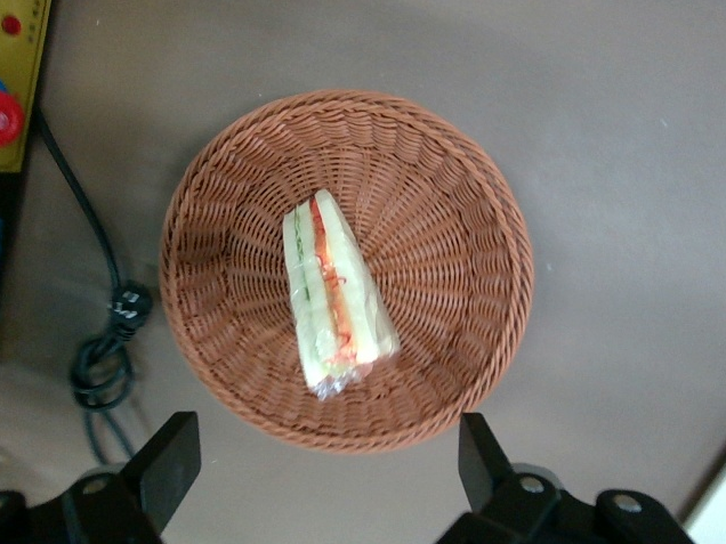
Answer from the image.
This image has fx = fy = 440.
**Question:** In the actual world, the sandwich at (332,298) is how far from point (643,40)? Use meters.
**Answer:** 0.305

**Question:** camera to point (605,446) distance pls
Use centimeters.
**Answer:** 41.4

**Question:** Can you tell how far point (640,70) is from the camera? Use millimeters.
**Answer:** 339

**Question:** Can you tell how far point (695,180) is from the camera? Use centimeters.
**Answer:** 35.3

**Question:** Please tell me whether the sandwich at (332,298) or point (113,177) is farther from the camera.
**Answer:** point (113,177)

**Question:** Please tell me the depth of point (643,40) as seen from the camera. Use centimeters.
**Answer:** 33.4

